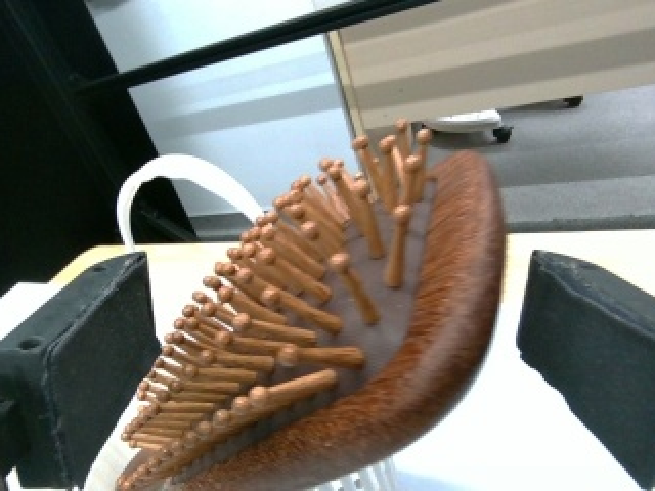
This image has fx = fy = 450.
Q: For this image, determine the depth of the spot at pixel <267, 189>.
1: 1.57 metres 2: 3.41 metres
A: 1
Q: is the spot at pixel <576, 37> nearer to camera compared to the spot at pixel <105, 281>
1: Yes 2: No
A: 2
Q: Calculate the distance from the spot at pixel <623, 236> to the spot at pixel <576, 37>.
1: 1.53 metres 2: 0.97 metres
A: 2
